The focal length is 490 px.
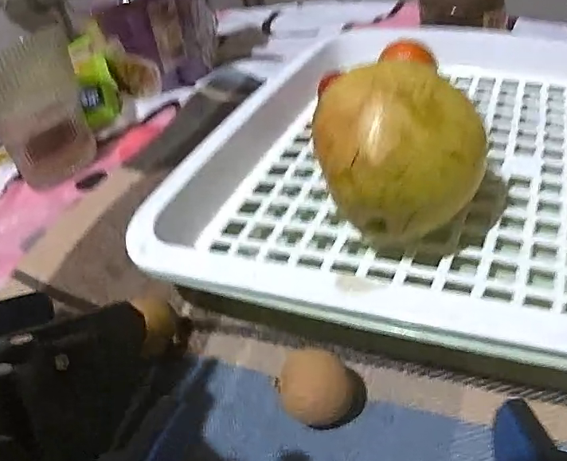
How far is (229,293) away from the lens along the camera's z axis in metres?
0.17

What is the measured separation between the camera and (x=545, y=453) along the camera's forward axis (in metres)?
0.08

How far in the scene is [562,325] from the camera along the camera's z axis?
4.84 inches

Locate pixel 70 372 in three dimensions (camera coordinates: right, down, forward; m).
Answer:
(-0.064, 0.040, 0.130)

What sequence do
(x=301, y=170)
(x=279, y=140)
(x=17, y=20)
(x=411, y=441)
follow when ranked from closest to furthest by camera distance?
(x=411, y=441)
(x=301, y=170)
(x=279, y=140)
(x=17, y=20)

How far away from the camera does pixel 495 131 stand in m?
0.25

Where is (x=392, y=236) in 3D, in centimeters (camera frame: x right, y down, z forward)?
(4.1, 0.2, 18.1)

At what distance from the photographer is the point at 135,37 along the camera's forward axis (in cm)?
38.9

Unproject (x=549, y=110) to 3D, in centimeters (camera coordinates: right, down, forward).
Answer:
(15.7, -7.6, 25.8)

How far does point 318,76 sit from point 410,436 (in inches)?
9.97

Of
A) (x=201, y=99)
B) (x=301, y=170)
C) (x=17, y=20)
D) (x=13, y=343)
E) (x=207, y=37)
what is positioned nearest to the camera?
(x=13, y=343)

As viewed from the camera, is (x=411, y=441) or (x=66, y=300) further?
(x=66, y=300)

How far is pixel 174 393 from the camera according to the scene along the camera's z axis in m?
0.18

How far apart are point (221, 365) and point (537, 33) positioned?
40.5 cm

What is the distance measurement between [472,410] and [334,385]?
0.161ft

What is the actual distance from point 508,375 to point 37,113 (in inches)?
13.56

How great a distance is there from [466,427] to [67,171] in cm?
33.1

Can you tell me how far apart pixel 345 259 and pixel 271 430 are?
0.08 meters

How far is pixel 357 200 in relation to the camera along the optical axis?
172mm

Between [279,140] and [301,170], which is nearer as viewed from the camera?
[301,170]

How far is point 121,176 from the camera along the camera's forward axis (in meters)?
0.31

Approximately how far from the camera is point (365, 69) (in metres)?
0.18

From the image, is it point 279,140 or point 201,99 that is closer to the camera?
point 279,140
